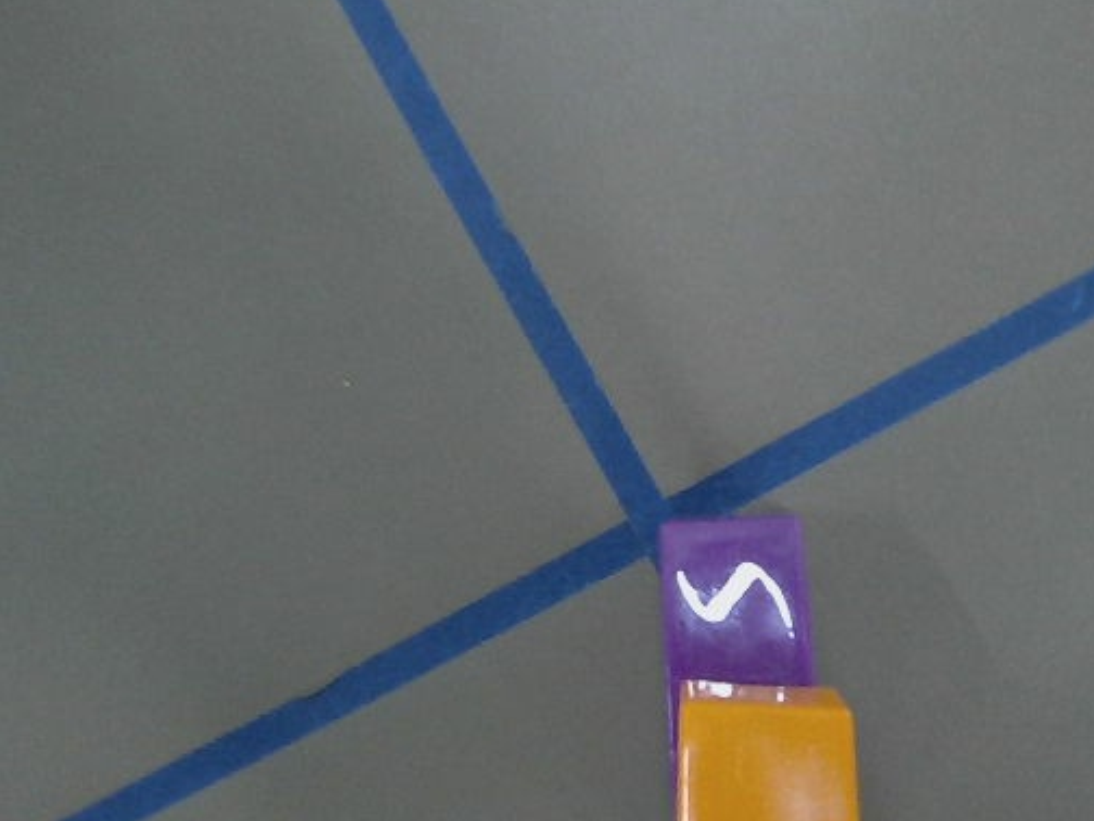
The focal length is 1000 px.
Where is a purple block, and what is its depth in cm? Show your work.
Pixel: (739, 615)
Edges: (666, 632), (811, 622)
Size in the image = √((811 − 666)² + (632 − 622)²) = 145 px
Actual size ≈ 3.0 cm
Depth = focal length × actual size / size in the image = 1000 × 3.0 / 145 = 20.7 cm
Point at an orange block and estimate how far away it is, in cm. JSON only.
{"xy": [767, 754], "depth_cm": 17.4}
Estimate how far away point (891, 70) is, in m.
0.23
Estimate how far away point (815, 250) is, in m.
0.24
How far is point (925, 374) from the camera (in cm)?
23.2
